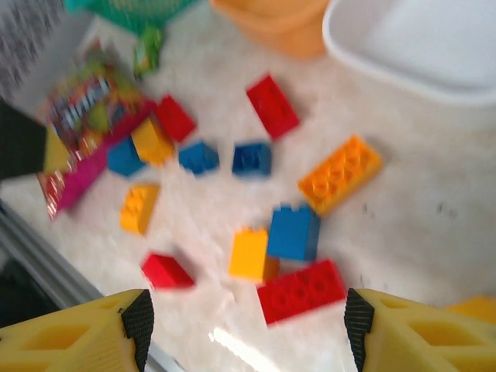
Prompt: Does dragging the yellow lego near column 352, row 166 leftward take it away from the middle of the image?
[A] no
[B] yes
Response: A

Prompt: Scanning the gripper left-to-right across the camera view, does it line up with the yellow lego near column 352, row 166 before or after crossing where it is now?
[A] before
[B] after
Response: B

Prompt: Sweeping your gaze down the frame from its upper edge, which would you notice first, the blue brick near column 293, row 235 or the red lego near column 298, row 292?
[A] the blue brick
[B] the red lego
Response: A

